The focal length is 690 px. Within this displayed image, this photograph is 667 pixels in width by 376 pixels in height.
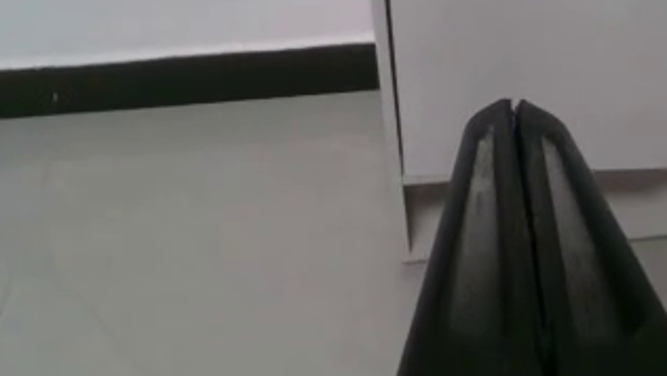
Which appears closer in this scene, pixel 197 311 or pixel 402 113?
pixel 402 113

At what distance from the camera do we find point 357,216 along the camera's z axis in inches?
32.34

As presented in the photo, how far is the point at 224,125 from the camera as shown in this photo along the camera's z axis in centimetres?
91.5

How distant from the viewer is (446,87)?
570 mm

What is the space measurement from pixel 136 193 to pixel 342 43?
0.309 meters

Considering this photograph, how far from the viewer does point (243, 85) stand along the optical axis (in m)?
0.918

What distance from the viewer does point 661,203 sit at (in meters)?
0.768

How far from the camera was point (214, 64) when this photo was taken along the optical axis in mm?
894

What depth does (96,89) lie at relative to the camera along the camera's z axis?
918 millimetres

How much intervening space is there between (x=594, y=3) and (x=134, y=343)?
573 millimetres

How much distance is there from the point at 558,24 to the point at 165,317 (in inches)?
20.24

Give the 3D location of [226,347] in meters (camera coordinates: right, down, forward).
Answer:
(-0.108, 0.166, 0.752)

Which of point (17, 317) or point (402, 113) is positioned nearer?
point (402, 113)

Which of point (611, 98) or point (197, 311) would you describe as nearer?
point (611, 98)

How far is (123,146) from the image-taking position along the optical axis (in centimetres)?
91.2

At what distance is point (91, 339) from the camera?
0.775 meters

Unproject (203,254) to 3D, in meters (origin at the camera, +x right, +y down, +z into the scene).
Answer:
(-0.143, 0.074, 0.816)

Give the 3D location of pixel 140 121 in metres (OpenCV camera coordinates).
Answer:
(-0.244, -0.087, 0.934)

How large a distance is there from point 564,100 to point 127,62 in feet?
1.822

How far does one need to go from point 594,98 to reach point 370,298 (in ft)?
1.088

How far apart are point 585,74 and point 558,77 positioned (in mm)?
24
